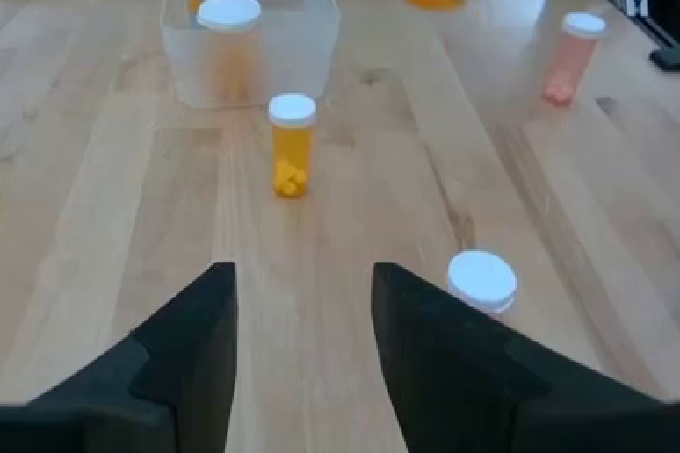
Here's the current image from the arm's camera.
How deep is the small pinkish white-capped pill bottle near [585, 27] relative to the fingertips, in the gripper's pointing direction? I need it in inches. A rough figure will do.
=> 12 in
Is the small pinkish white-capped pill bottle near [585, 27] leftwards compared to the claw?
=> no
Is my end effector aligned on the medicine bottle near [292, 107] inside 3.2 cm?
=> yes
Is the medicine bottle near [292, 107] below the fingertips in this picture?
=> no
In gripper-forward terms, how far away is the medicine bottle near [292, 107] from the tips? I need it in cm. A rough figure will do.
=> 22 cm
